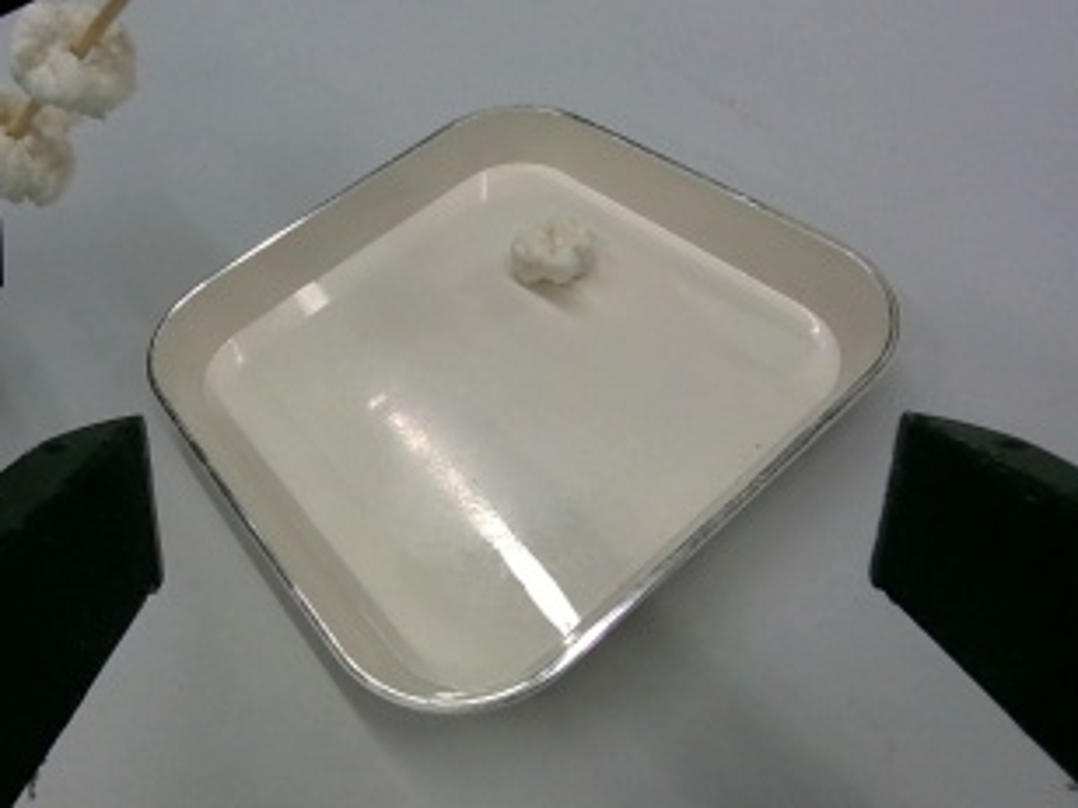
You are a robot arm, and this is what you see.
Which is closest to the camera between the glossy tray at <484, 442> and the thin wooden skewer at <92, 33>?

thin wooden skewer

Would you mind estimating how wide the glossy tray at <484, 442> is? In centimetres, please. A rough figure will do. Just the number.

15

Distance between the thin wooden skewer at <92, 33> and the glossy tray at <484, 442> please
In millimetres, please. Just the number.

118

